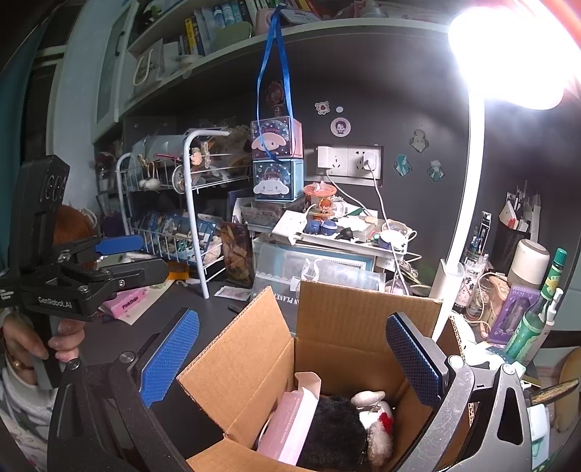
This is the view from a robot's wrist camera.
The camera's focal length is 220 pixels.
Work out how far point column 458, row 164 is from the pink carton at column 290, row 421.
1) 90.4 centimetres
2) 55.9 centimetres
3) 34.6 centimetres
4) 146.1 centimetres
2)
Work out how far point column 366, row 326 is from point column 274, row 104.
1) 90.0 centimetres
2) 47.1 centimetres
2)
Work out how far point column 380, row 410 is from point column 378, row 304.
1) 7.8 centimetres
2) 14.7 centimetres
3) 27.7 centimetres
2)
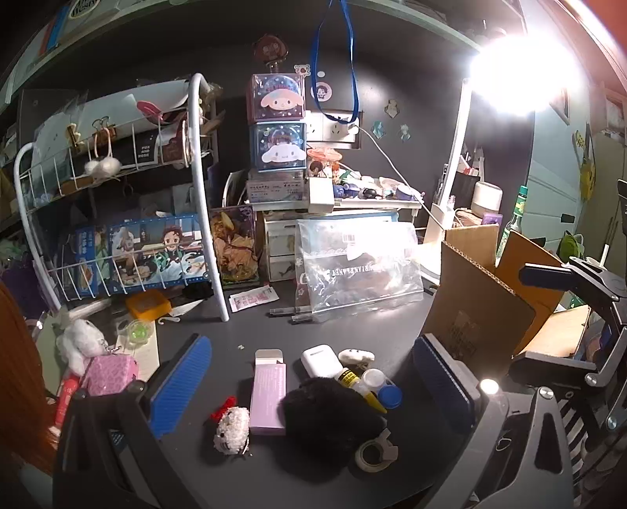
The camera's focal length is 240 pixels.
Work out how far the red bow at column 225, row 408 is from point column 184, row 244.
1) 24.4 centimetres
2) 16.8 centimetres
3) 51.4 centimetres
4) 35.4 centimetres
1)
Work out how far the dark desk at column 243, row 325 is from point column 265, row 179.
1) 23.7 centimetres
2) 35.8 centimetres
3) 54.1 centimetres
1)
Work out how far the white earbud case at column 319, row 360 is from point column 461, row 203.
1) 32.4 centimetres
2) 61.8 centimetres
2)
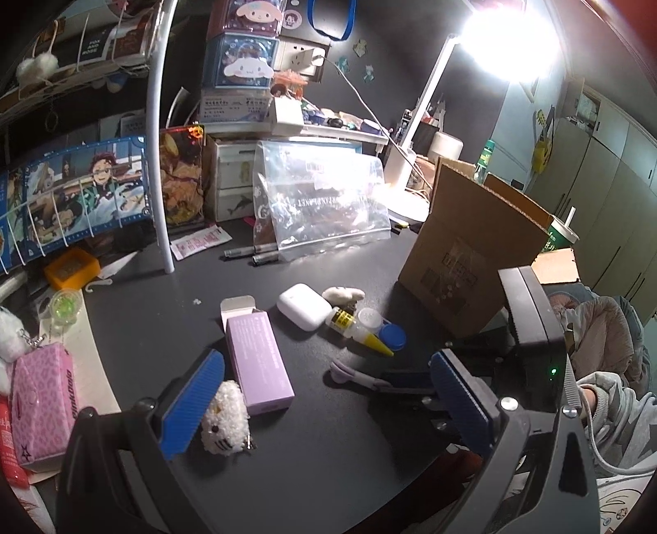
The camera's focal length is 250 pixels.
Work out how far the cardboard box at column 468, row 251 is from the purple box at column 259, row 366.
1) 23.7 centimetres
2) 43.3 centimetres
1)
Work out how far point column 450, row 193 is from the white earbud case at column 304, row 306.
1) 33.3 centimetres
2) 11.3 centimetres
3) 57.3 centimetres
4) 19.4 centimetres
4)
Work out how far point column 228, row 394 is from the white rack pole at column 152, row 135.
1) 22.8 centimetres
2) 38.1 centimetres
1)
